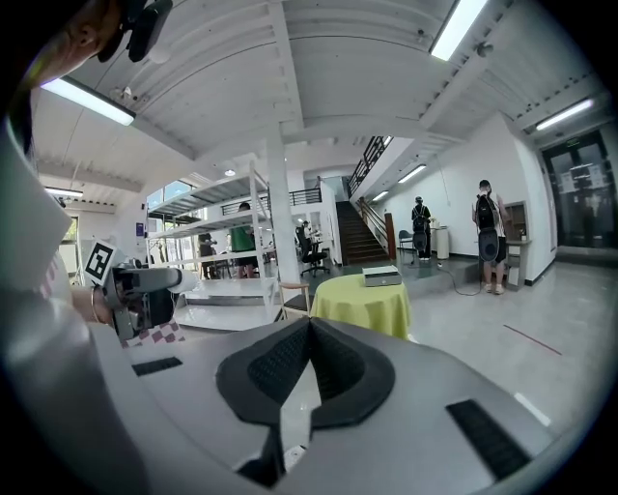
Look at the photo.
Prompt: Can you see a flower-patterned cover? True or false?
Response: false

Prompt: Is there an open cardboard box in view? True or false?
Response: false

